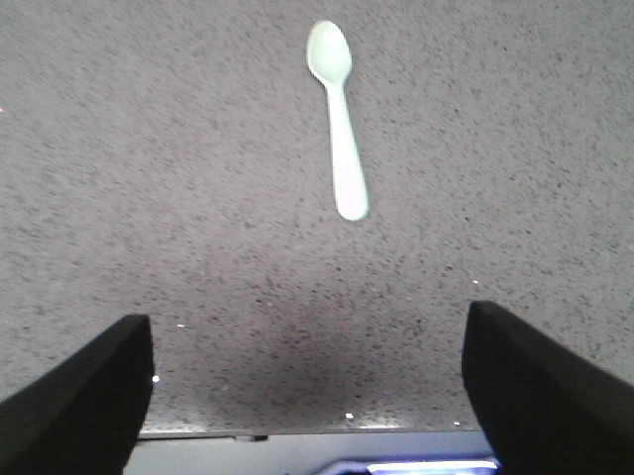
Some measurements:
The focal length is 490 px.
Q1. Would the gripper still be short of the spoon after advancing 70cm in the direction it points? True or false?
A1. false

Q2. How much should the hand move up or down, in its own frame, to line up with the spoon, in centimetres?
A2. up 4.7

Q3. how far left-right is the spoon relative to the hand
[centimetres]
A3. right 2.1

